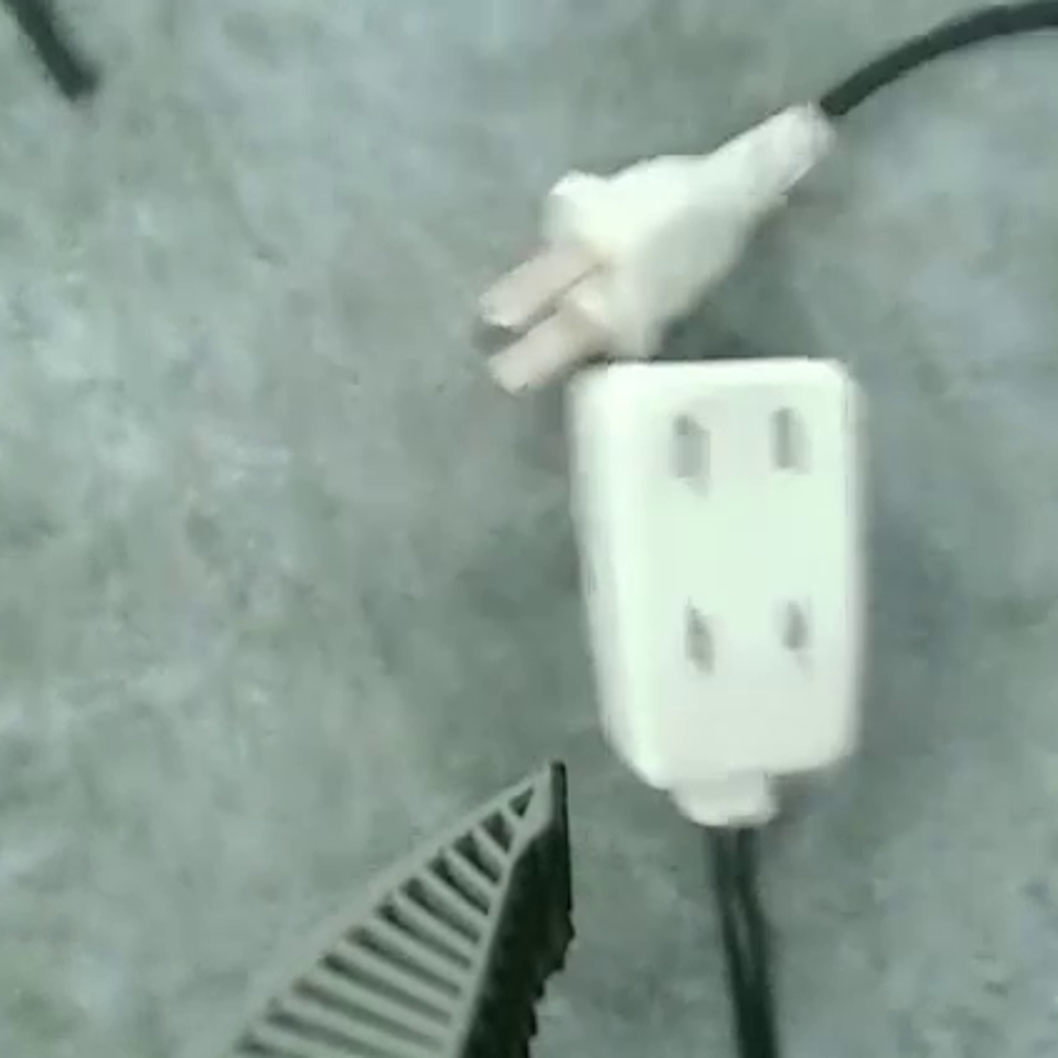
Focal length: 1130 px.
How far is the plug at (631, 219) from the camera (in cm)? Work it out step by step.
Real size ≈ 2.1 cm
Endpoints: (582, 173), (707, 289)
Size in the image = √((707 − 582)² + (289 − 173)²) = 171 px
Distance = focal length × real size ÷ size in the image = 1130 × 2.1 ÷ 171 = 13.9 cm
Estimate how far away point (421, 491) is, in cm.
14.1
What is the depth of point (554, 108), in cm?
14.6
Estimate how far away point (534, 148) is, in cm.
14.6
